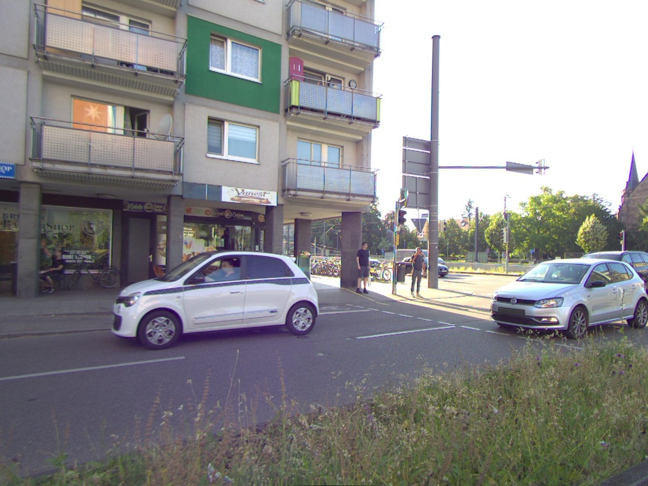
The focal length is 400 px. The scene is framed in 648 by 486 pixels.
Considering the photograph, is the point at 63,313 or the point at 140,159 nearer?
the point at 63,313

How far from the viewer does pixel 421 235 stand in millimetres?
19253

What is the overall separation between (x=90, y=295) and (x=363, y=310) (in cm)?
760

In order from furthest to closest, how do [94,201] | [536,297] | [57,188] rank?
[94,201] > [57,188] > [536,297]

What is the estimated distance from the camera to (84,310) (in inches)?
371

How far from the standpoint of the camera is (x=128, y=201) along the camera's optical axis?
14.9 metres

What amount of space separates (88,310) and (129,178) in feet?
13.9

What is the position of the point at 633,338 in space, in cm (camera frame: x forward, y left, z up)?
(692, -548, -163)

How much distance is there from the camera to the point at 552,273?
9410 mm

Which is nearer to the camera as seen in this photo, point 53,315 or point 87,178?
point 53,315

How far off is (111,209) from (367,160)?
9.98 meters

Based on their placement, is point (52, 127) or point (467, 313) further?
point (52, 127)

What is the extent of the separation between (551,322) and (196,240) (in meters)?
13.1

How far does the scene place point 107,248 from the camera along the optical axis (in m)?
14.6

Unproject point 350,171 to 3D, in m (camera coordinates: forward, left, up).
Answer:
(15.19, -1.02, 2.62)

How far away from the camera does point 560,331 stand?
7640mm

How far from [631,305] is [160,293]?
30.9 feet

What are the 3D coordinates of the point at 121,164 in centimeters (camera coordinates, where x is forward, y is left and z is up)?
(1140, 569, 213)

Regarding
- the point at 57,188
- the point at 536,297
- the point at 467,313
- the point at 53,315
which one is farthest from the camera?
the point at 57,188

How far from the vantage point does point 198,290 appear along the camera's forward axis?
259 inches

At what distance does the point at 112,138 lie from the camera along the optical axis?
11.3 m

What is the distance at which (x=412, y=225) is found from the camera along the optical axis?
18.7m

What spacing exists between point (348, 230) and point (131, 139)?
8671 millimetres
